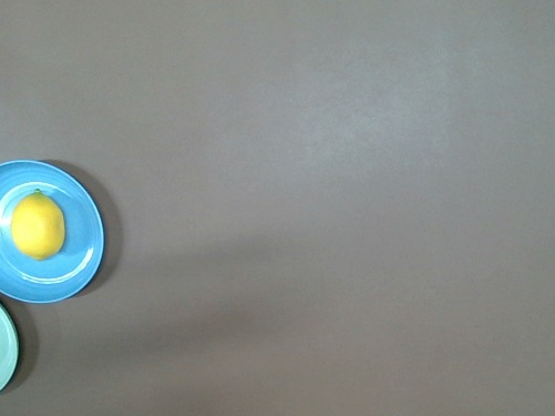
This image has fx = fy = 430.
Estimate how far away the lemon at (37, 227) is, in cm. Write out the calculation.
True size: about 7.1 cm
Endpoints: (18, 247), (58, 207)
Size in pixels = sqrt((58 - 18)^2 + (247 - 207)^2) = 57 px
Distance from the camera = focal length * true size / size in pixels = 430 * 7.1 / 57 = 53.6 cm
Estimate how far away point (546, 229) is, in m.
0.600
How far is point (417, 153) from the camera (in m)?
0.581
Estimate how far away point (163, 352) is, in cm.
64.5
